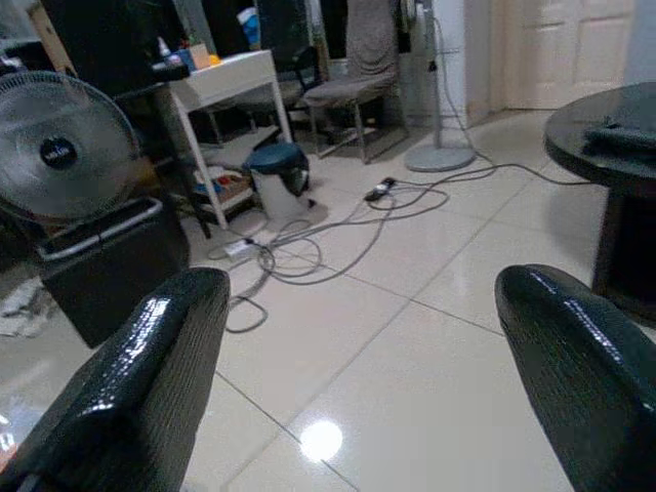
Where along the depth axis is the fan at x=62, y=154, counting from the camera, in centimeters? Around 124.0 cm.
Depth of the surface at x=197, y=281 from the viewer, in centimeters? Around 8.4 cm.
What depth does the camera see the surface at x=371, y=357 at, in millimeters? Around 1116 mm.
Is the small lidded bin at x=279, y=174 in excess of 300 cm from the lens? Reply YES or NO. NO.
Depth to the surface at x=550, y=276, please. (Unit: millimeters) Around 90 mm.
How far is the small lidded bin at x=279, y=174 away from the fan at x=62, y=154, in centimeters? Around 77.1 cm.
